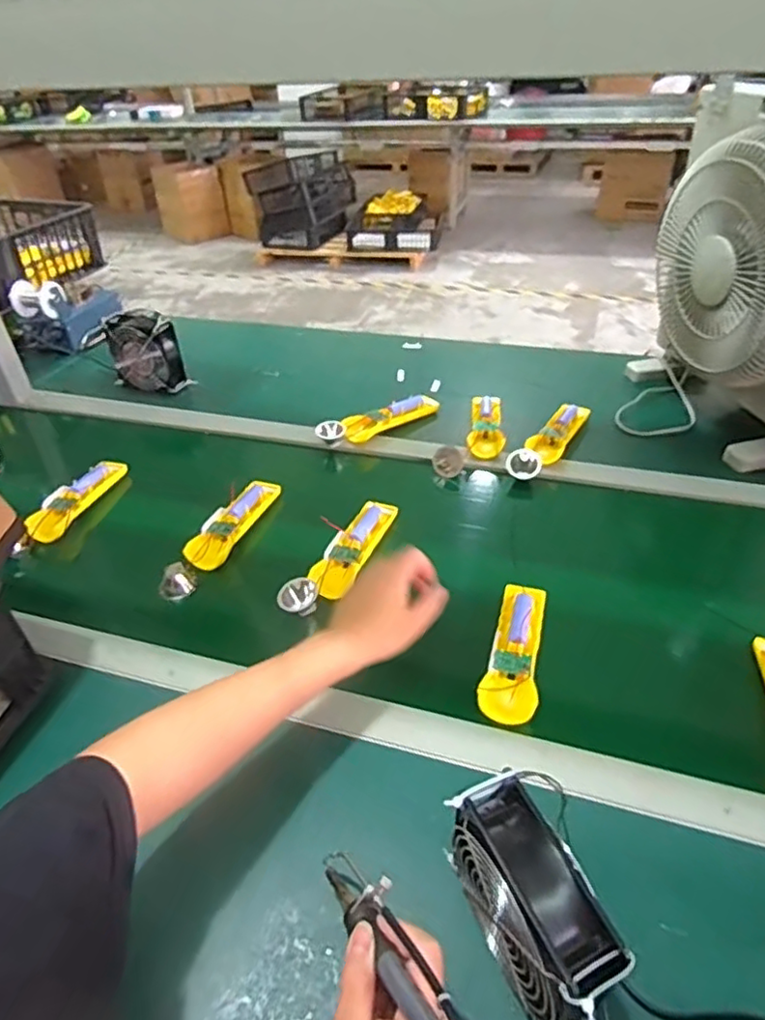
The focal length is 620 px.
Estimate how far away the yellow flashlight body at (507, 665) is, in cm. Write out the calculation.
Opposite edges: (515, 585), (505, 727)
Actual span ≈ 14.2 cm
Span in the image = √((515 - 505)² + (727 - 585)²) = 142 px
Distance from the camera = focal length · actual span / span in the image = 620 · 14.2 / 142 = 62.0 cm
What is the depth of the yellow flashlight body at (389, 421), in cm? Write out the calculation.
Opposite edges: (343, 435), (439, 404)
Actual span ≈ 15.8 cm
Span in the image = √((439 - 343)² + (435 - 404)²) = 101 px
Distance from the camera = focal length · actual span / span in the image = 620 · 15.8 / 101 = 97.0 cm
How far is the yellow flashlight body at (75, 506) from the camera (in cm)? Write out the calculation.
Opposite edges: (31, 541), (114, 461)
Actual span ≈ 15.7 cm
Span in the image = √((114 - 31)² + (541 - 461)²) = 115 px
Distance from the camera = focal length · actual span / span in the image = 620 · 15.7 / 115 = 84.6 cm
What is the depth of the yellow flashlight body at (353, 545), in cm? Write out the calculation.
Opposite edges: (385, 504), (320, 598)
Actual span ≈ 13.8 cm
Span in the image = √((385 - 320)² + (598 - 504)²) = 114 px
Distance from the camera = focal length · actual span / span in the image = 620 · 13.8 / 114 = 75.1 cm
